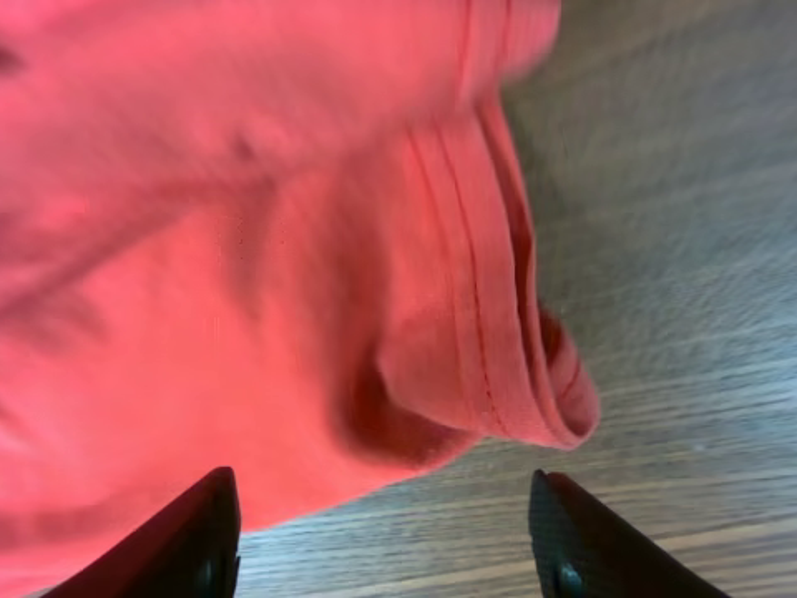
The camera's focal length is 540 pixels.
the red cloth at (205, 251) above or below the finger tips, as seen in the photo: above
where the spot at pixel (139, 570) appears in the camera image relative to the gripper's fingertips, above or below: below
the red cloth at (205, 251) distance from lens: 0.132 metres
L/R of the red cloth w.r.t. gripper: left
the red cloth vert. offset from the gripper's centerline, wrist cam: 0.027 metres up
